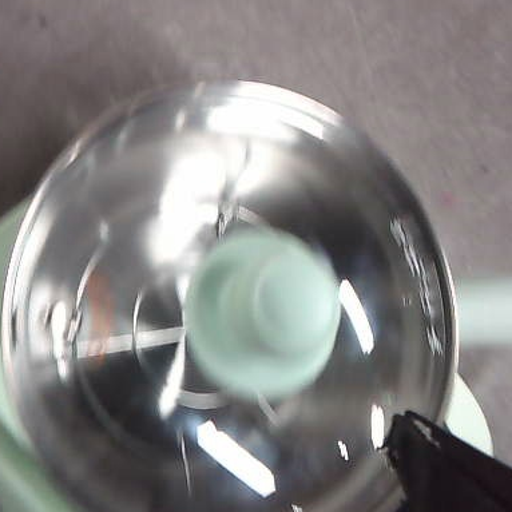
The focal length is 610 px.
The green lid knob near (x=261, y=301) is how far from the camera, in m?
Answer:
approximately 0.161 m
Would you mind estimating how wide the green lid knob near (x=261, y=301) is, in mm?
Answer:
approximately 44 mm
